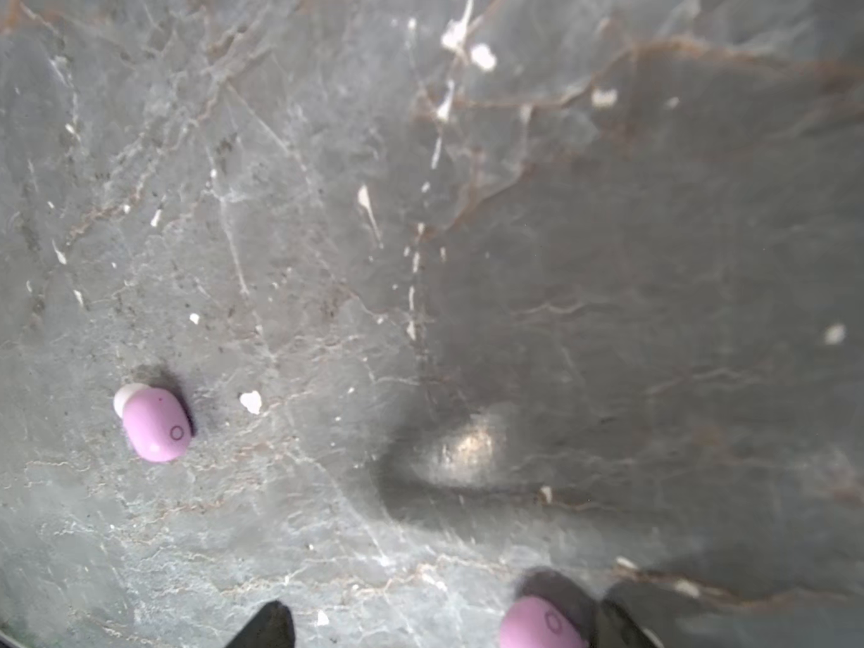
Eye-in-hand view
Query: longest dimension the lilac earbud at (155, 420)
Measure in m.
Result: Maybe 0.024 metres.
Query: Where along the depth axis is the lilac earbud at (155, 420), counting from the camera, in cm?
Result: 12.6 centimetres from the camera.
